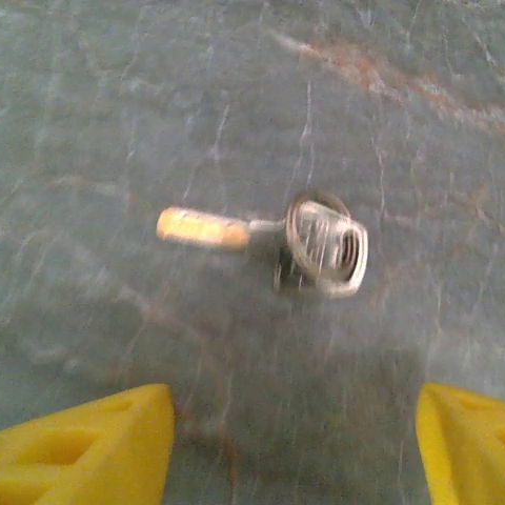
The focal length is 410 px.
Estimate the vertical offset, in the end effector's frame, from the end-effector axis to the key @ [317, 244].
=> Up by 2.7 cm
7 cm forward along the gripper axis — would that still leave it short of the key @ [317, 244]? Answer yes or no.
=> No
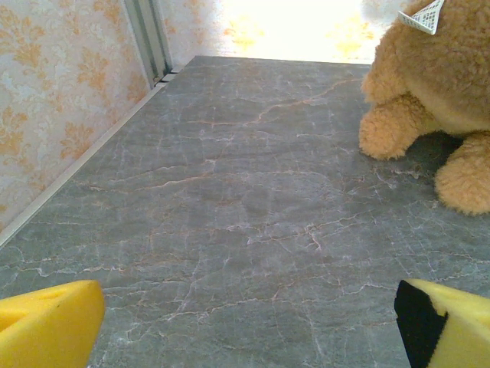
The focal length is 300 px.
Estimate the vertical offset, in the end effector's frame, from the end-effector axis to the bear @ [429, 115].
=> Up by 2.0 cm
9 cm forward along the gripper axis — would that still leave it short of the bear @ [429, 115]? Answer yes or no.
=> Yes
